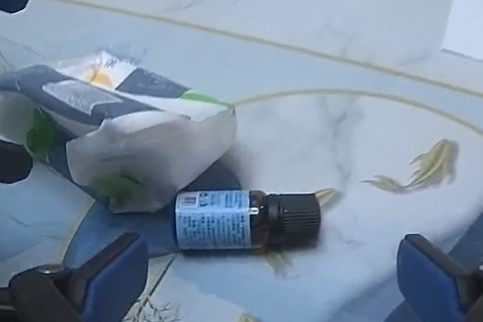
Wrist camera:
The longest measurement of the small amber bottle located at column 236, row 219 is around 0.061 meters.
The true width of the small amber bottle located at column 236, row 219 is 0.023 meters.
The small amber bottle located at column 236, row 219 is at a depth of 0.216 meters.
